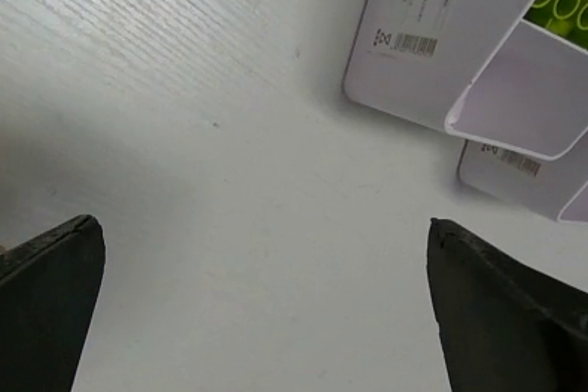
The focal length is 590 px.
Q1. How far is the lime brick @ column 579, row 3 from me, looking through this camera? Round it. Use a full sentence.
A1. In this image, the depth of the lime brick @ column 579, row 3 is roughly 24 centimeters.

Q2. Relative to my fingertips, how far to the side is the lime brick @ column 579, row 3? Round it. Use a full sentence.
A2. The side offset from the fingertips to the lime brick @ column 579, row 3 works out to 13 centimeters right.

